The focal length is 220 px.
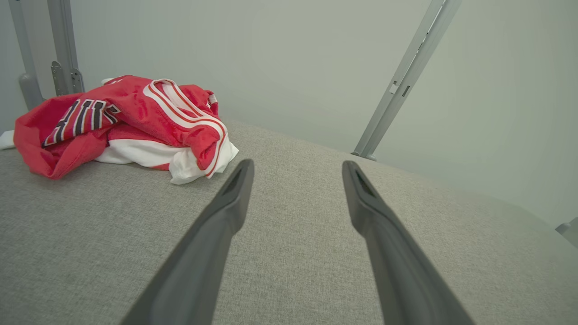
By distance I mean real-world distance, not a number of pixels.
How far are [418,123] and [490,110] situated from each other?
0.721ft

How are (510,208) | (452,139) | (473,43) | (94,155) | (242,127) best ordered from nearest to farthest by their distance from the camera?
(94,155)
(242,127)
(510,208)
(473,43)
(452,139)

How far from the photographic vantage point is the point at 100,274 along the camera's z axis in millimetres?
167

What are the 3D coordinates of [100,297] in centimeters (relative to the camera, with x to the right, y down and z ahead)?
(-14.0, 10.6, 15.5)

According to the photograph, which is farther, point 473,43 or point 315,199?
point 473,43

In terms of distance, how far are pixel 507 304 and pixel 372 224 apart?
0.338 meters

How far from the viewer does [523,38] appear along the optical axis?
572mm

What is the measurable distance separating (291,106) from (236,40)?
0.251m

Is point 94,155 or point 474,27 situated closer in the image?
point 94,155

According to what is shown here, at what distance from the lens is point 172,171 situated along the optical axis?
0.258 m

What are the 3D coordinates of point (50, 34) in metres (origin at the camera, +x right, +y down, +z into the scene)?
(-0.733, -0.372, 0.629)

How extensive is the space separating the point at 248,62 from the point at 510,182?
1056 millimetres

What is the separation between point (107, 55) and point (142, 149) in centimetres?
64.3

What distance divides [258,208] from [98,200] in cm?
16.3

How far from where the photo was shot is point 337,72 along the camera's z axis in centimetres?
65.8

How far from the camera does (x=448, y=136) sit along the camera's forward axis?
74.4cm

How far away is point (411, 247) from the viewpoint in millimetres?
65

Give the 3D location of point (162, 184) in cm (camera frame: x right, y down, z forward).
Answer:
(-14.5, 3.4, 25.1)

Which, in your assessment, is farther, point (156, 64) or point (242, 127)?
point (156, 64)

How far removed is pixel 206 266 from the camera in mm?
62

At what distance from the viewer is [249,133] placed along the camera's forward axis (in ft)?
1.365

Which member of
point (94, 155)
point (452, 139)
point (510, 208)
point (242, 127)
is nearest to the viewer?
point (94, 155)

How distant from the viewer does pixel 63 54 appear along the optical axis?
0.661m
